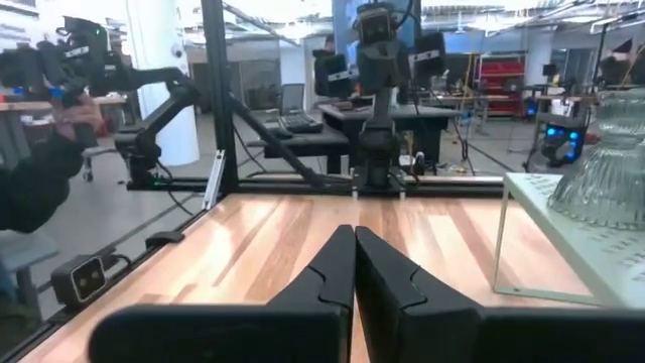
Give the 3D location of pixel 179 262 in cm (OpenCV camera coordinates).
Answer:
(-21.6, 11.8, 49.0)

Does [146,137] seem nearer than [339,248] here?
No

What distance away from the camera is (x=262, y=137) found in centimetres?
75.1

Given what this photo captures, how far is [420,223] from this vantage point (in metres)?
0.607

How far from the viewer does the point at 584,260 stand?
0.609ft

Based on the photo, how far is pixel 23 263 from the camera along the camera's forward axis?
64.3cm

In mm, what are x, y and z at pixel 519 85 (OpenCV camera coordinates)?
(2494, -1256, 4156)

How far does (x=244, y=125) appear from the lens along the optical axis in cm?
75.9

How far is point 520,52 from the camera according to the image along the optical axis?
4079 millimetres

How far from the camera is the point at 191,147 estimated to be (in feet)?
11.624

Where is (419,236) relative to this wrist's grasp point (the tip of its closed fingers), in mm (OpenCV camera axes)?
(152, 71, 447)

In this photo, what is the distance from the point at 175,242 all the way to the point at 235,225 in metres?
0.109

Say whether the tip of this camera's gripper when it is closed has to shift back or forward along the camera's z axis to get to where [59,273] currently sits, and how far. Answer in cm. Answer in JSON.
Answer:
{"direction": "forward", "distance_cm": 26.2}

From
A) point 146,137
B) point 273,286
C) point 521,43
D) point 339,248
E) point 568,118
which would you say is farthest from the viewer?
point 521,43

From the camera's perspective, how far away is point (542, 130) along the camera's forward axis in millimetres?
3992

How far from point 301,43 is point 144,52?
1.786 metres

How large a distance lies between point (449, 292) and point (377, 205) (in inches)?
25.50

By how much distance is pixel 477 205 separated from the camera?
693 mm

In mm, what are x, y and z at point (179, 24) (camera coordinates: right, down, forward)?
(-1447, -1593, 3267)

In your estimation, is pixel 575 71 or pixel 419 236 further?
pixel 575 71

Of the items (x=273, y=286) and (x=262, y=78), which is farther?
(x=262, y=78)

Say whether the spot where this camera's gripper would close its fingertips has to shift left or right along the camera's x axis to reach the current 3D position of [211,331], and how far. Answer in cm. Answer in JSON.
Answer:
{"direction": "left", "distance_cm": 2.3}

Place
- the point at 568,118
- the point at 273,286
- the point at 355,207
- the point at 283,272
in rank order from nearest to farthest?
the point at 273,286 → the point at 283,272 → the point at 355,207 → the point at 568,118

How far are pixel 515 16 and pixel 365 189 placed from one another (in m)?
4.488

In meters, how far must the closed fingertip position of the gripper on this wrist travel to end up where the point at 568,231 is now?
0.191

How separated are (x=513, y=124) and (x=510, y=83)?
52.5cm

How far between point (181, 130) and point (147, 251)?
324.7 centimetres
